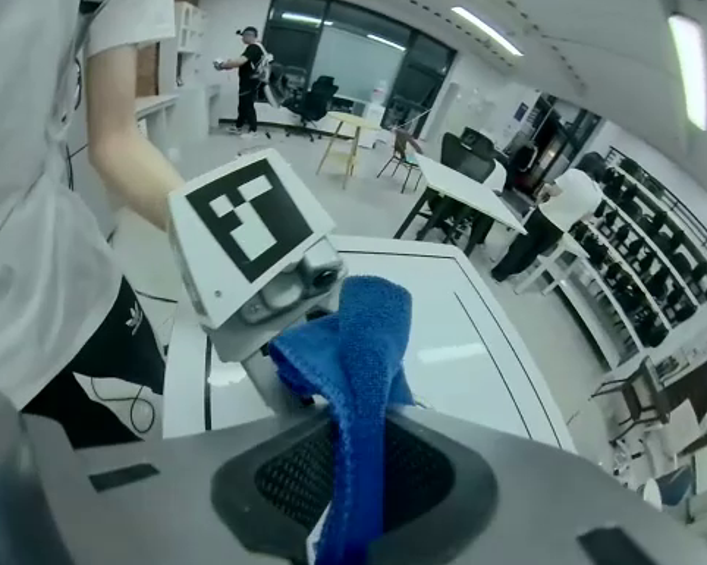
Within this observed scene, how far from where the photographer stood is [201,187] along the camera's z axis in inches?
3.74

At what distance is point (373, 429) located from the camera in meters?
0.084

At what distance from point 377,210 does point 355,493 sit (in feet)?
8.239

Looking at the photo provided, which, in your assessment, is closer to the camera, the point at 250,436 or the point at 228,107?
the point at 250,436

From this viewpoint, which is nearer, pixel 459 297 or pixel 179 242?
pixel 179 242

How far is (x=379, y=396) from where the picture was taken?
88 mm

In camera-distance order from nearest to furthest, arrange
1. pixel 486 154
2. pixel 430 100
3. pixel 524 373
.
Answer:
pixel 524 373, pixel 486 154, pixel 430 100

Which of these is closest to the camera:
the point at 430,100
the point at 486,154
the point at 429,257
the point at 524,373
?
the point at 524,373

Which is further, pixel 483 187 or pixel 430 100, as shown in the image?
pixel 430 100

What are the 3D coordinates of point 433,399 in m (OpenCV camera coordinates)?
(0.110, 0.162, 0.270)

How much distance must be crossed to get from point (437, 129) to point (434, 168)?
11.429ft

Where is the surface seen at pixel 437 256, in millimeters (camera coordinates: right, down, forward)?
(199, -64, 502)

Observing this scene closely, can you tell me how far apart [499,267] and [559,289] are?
1.512 meters

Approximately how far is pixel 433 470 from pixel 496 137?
5.529 meters

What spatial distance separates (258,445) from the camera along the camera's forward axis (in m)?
0.061

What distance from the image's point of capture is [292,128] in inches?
148.63

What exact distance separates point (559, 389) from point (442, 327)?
2133mm

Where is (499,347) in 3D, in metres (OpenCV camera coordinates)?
(0.279, 0.121, 0.363)

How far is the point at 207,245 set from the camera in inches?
3.75

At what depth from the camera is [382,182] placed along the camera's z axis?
117.58 inches

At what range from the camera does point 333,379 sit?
92mm

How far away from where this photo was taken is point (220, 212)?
101 millimetres

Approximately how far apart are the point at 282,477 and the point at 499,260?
2886 mm
